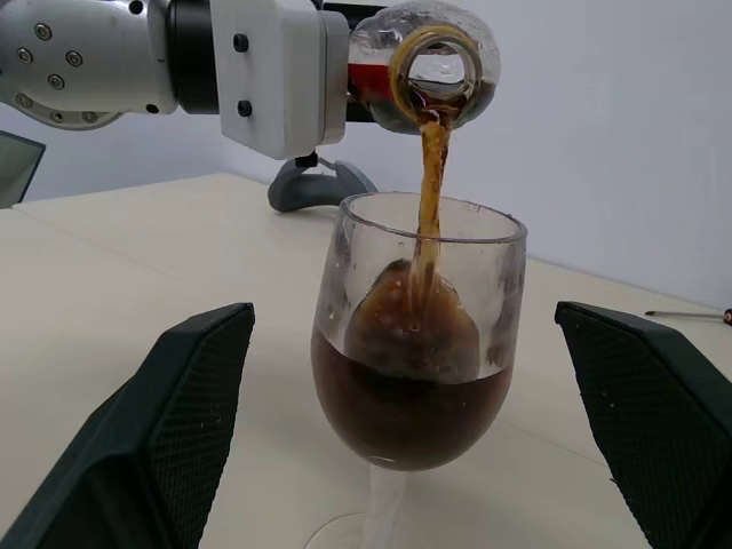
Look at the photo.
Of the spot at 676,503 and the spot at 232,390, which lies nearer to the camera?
the spot at 676,503
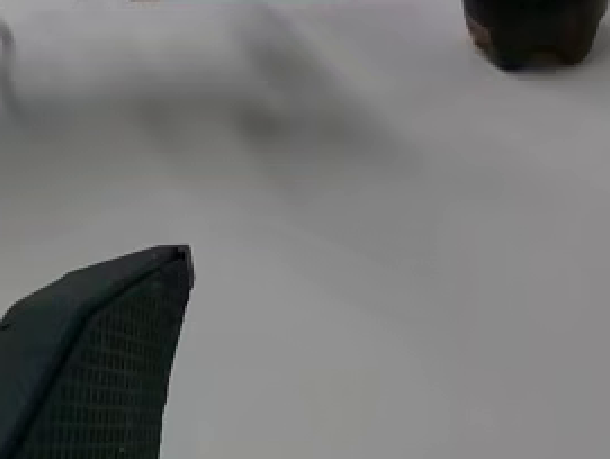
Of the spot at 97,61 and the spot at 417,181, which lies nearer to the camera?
the spot at 417,181
